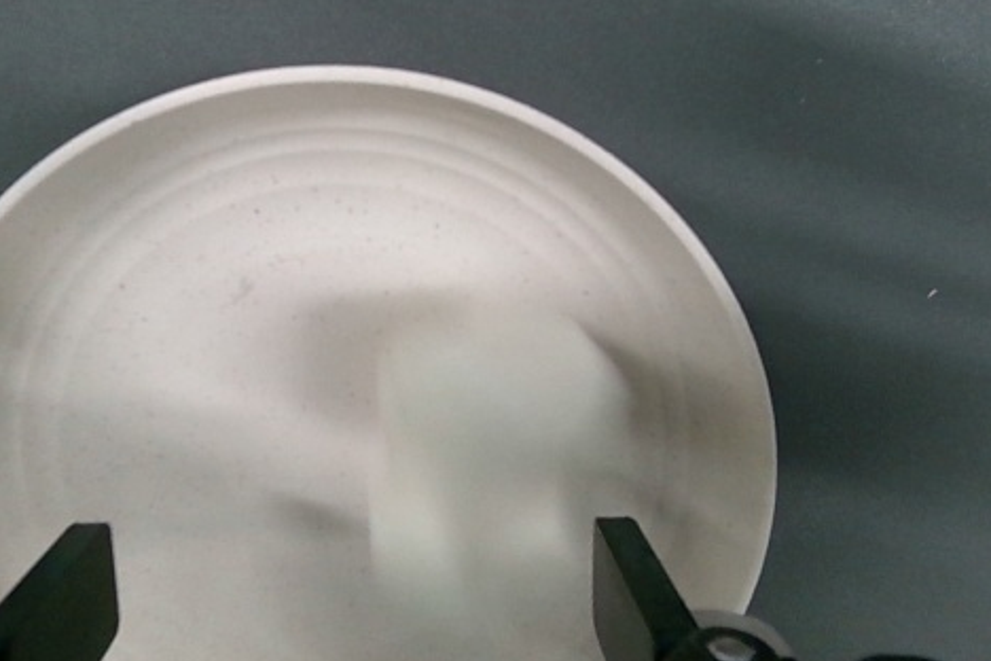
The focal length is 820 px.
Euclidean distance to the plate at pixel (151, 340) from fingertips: 7.5 centimetres.
